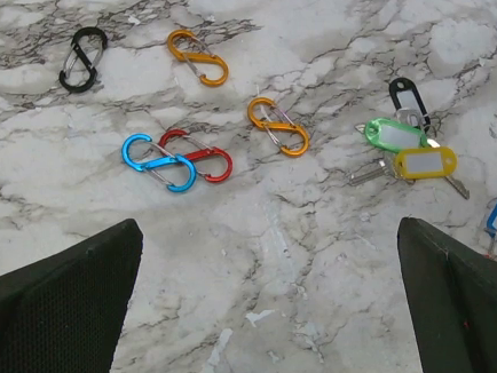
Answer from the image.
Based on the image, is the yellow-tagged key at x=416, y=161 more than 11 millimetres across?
Yes
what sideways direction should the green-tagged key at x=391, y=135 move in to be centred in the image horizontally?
Left
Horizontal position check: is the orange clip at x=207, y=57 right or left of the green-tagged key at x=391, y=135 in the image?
Left
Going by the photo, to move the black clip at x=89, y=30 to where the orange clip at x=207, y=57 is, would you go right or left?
Right
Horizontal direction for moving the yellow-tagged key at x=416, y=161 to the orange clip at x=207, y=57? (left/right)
Left
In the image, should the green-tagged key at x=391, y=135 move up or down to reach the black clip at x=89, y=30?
Up
